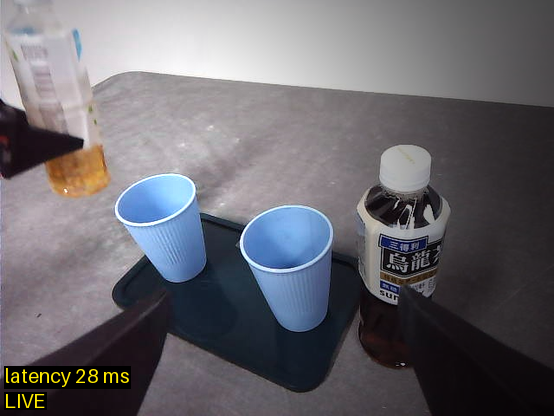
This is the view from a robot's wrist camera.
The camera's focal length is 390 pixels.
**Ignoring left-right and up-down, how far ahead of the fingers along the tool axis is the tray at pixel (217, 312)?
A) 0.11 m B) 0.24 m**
B

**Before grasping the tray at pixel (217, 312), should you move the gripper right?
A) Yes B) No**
B

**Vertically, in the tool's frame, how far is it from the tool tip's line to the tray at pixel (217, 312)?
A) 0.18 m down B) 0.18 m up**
A

